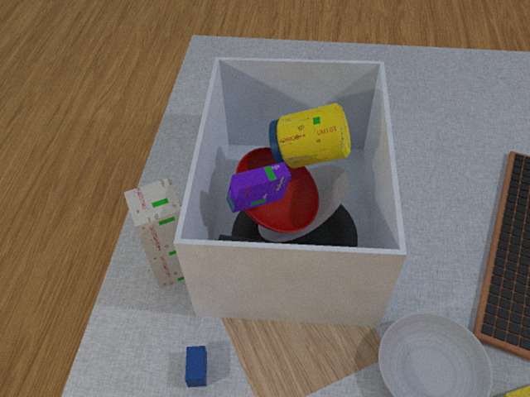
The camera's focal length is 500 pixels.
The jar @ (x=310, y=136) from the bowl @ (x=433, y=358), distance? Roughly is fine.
391 millimetres.
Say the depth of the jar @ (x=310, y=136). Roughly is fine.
778 millimetres.
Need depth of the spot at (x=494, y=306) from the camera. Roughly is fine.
801 millimetres.
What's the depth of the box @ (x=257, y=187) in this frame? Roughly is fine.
734 millimetres.
